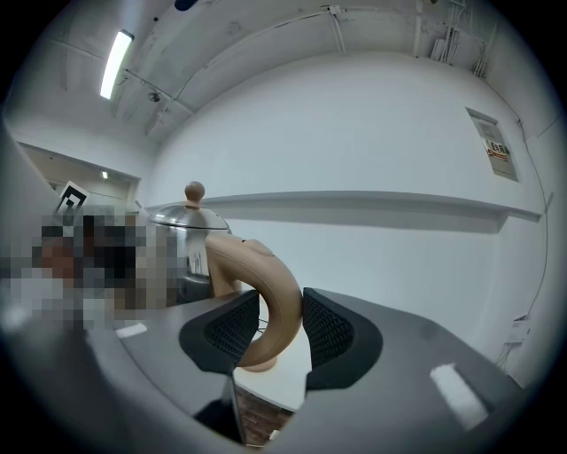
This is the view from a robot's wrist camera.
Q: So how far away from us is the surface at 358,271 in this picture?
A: 63.2 centimeters
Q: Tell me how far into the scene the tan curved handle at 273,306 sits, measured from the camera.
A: 9.6 centimeters
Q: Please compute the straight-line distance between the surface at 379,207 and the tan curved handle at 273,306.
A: 74.4 centimeters
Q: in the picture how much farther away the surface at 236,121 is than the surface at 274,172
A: 21.8 centimeters
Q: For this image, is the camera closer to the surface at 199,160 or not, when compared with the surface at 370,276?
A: No
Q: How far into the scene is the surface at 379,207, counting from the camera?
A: 61.5 centimeters
